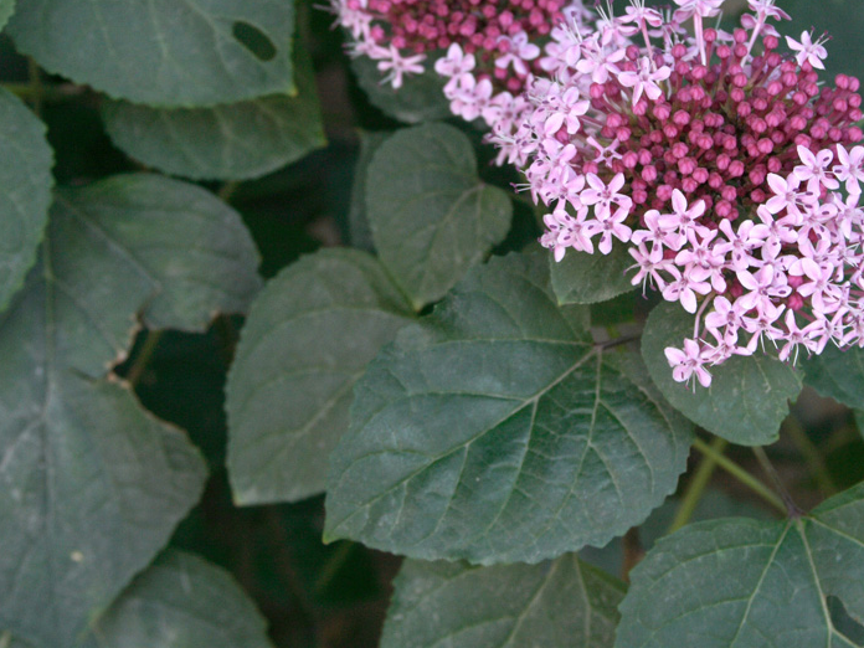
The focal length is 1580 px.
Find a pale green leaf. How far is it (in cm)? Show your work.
Position in the image: (502, 432)
Opposite edges: (332, 464), (666, 401)
Size in pixels = √((666 − 332)² + (464 − 401)²) = 340 px
True size ≈ 7.9 cm
Depth = focal length × true size / size in pixels = 1580 × 7.9 / 340 = 36.7 cm
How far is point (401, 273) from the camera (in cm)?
40.8
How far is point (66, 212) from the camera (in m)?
0.44
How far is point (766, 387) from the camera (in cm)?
35.9
